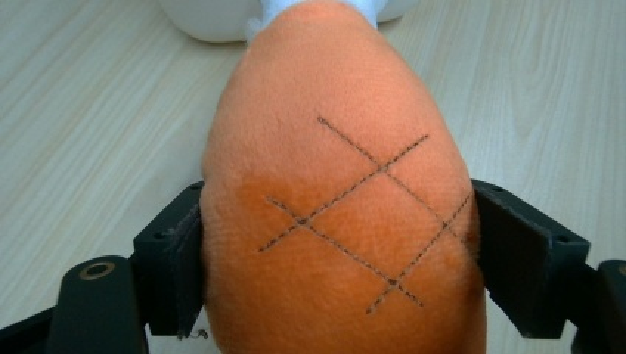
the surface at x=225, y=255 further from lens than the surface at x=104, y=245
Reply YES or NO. NO
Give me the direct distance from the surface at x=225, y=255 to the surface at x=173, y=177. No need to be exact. About 12 centimetres
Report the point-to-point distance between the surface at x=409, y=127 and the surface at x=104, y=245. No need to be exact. About 16 centimetres
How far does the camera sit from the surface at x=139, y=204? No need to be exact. About 17 centimetres
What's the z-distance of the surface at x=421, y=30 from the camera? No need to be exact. About 22 centimetres
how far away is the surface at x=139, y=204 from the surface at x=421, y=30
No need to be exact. About 21 centimetres
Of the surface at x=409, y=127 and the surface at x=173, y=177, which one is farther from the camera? The surface at x=173, y=177
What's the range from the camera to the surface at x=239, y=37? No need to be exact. About 20 centimetres
